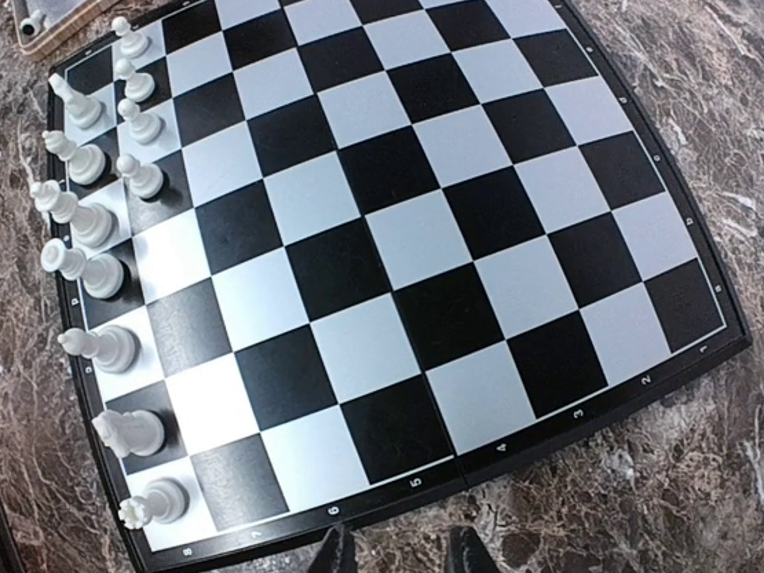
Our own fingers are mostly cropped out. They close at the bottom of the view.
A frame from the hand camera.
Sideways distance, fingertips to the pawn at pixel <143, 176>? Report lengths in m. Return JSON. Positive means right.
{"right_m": -0.11}
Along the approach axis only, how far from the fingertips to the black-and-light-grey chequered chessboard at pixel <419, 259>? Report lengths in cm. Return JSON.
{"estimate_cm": 10}
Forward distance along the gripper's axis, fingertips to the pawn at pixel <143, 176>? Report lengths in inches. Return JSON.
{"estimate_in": 5}
